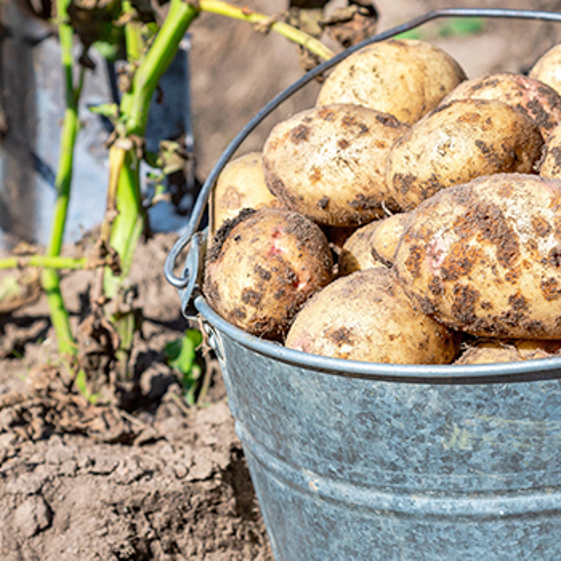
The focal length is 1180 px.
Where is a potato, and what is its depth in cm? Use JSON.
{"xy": [518, 260], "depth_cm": 44.8}
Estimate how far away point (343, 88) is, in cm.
57.8
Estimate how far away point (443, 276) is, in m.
0.451
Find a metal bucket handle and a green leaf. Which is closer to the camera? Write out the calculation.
Metal bucket handle: pixel (188, 234), depth ≈ 49.9 cm
Green leaf: pixel (186, 361), depth ≈ 68.1 cm
Compare the depths: 49.9 < 68.1
Answer: metal bucket handle
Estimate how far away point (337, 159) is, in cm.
53.0
